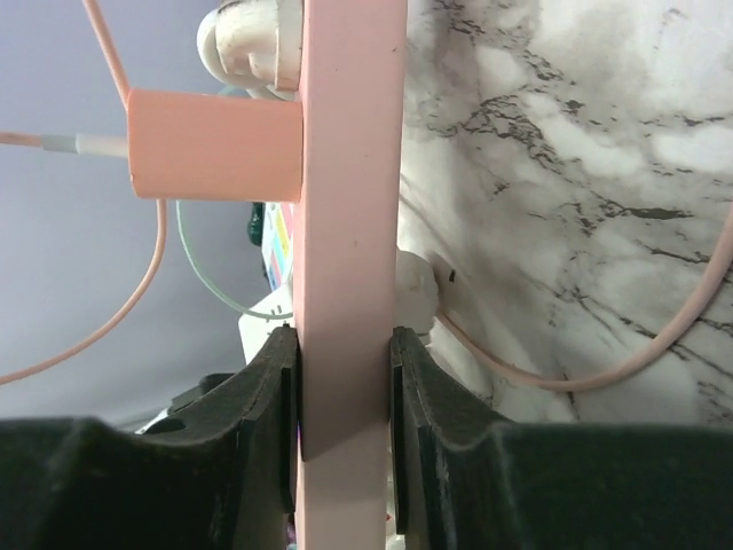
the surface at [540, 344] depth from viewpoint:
5.4 inches
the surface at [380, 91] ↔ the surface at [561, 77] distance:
1.8 inches
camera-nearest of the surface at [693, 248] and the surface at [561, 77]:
The surface at [693, 248]
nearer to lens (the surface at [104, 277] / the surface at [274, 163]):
The surface at [274, 163]
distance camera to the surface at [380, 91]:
4.7 inches
